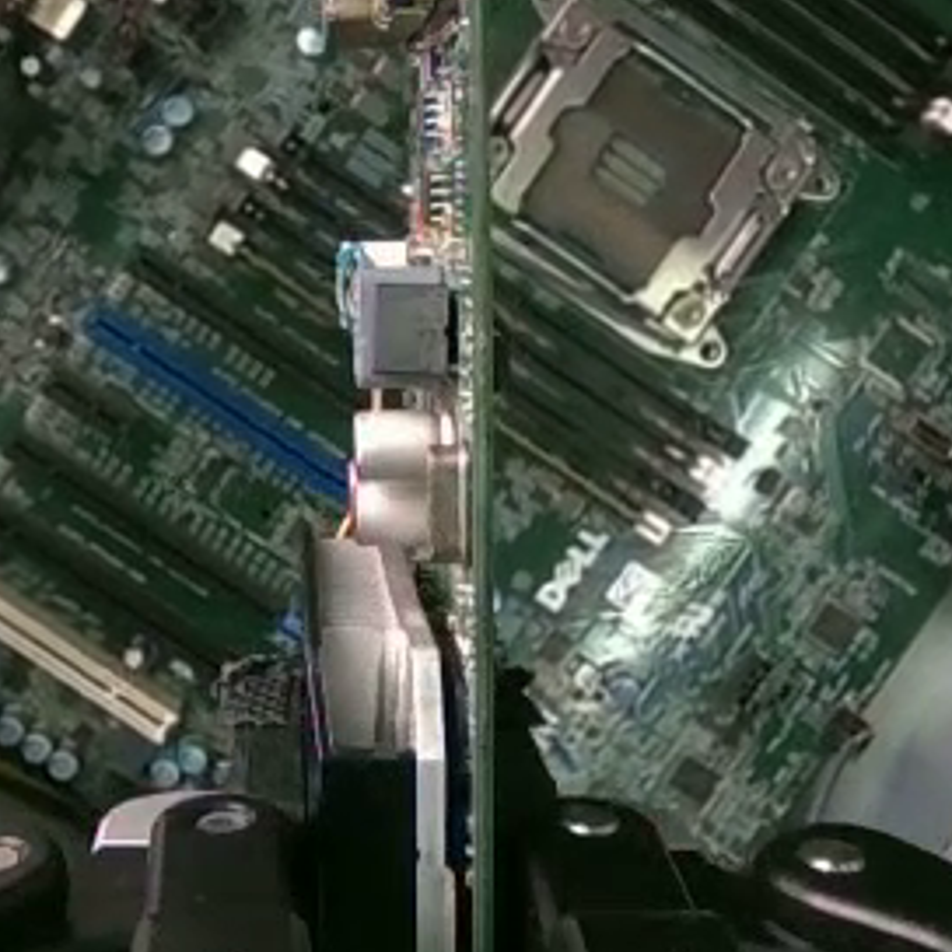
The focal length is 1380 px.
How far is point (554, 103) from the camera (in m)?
0.377
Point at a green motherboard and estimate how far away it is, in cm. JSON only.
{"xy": [82, 477], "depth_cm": 38.2}
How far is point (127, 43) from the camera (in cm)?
37.5
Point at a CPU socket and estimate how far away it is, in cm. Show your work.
Position in the image: (649, 180)
Endpoints: (509, 86), (761, 250)
Span in the image = √((761 - 509)² + (250 - 86)²) = 301 px
True span ≈ 8.3 cm
Depth = focal length · true span / span in the image = 1380 · 8.3 / 301 = 38.1 cm
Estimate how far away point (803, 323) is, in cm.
38.3
